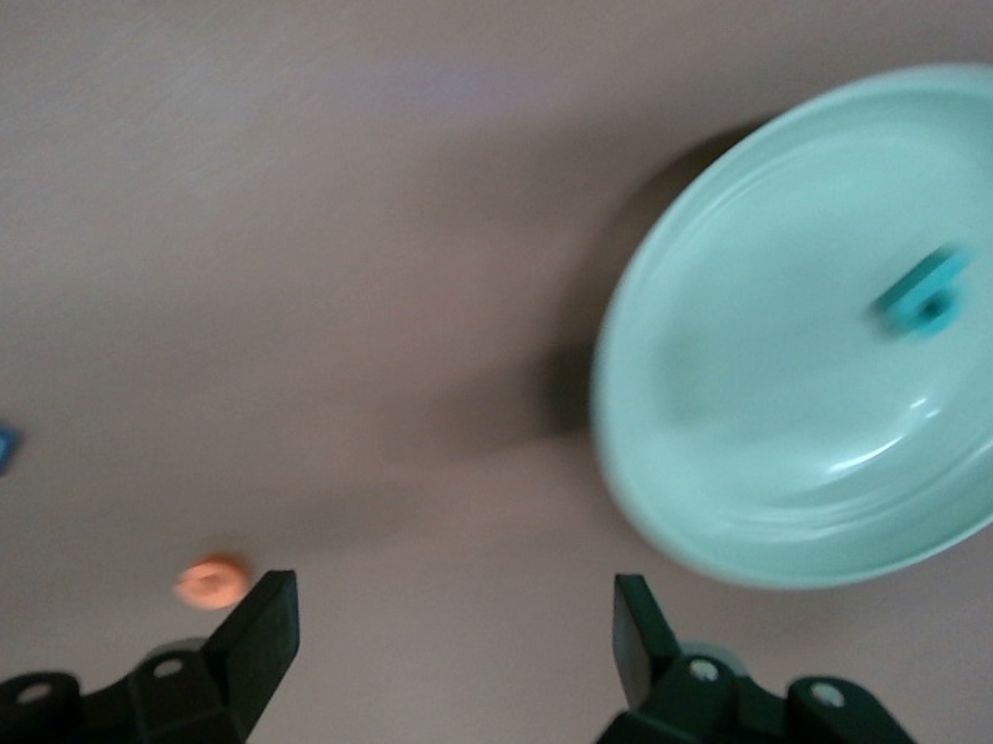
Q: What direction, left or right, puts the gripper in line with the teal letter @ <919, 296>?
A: Right for the teal letter @ <919, 296>.
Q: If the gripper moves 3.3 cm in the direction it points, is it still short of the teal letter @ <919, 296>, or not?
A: yes
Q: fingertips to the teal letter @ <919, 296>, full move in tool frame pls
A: Shift 16.9 cm to the right, 8.1 cm up and 6.8 cm forward.
